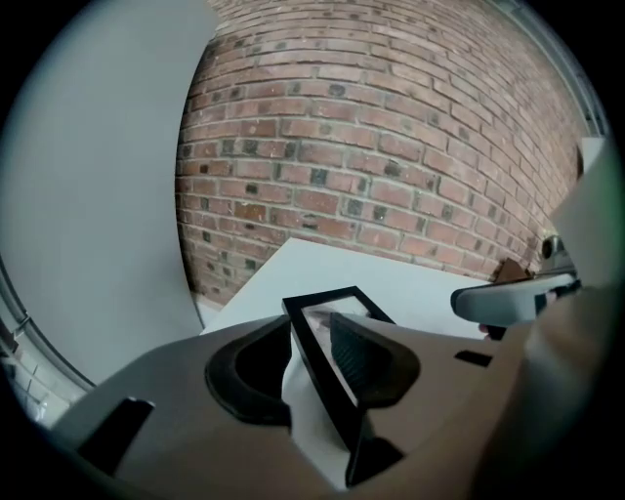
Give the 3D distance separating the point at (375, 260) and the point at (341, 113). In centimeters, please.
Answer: The point at (375, 260) and the point at (341, 113) sit about 37.1 cm from each other.
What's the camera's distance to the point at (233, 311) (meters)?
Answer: From the lens, the point at (233, 311) is about 0.142 m away.
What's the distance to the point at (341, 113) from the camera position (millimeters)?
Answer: Along the camera's viewing axis, the point at (341, 113) is 275 mm out.
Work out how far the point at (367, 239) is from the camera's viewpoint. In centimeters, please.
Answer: The distance between the lens and the point at (367, 239) is 37.2 cm.
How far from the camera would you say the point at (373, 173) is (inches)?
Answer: The estimated depth of the point at (373, 173) from the camera is 12.4 in.
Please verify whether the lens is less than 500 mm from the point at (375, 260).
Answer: yes
